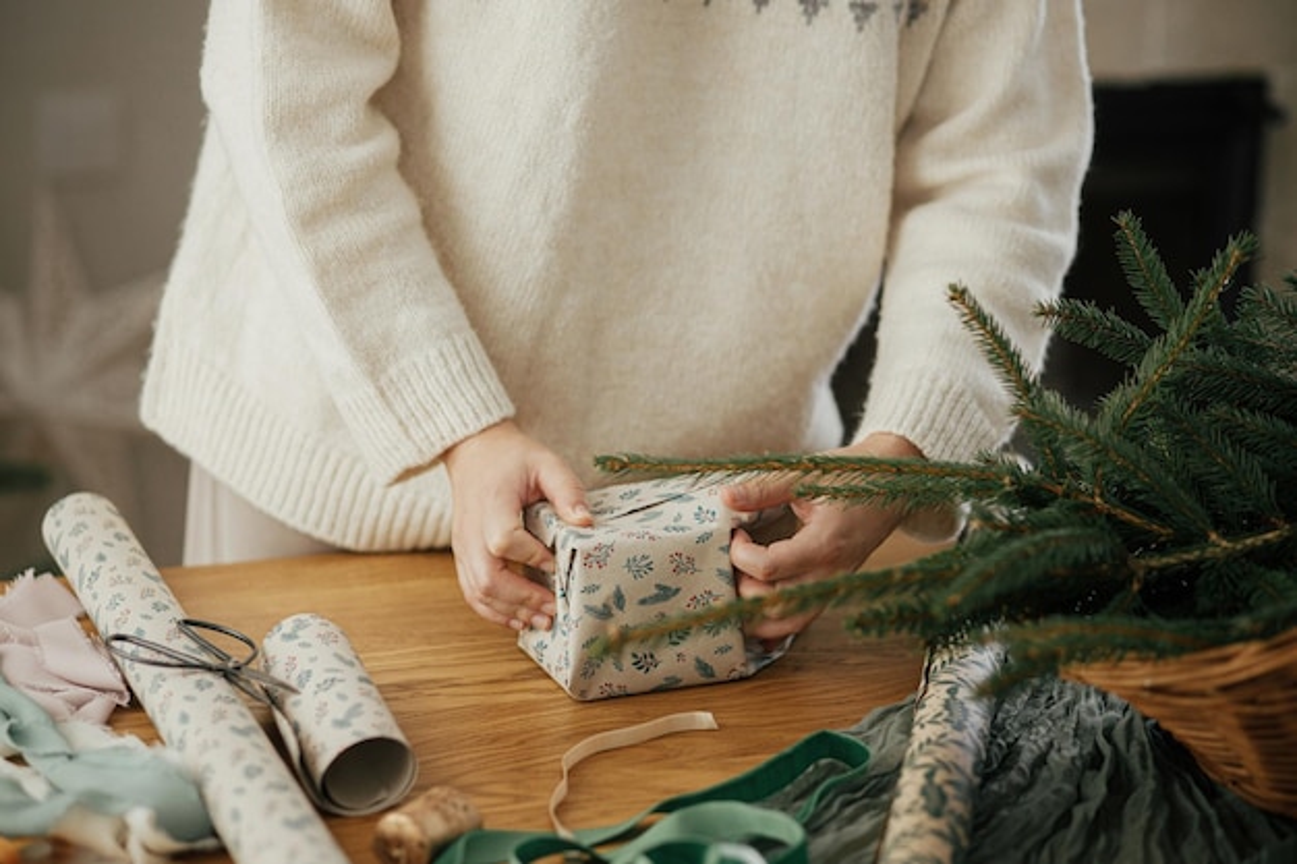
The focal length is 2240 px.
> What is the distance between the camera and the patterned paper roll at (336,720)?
132.5 centimeters
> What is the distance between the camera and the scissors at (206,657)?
140.0 centimeters
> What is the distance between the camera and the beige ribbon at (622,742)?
140.4 centimeters
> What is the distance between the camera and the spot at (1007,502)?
131.4 centimeters
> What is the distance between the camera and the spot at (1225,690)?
119.9 centimeters
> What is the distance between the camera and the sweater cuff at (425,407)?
161.1 centimeters
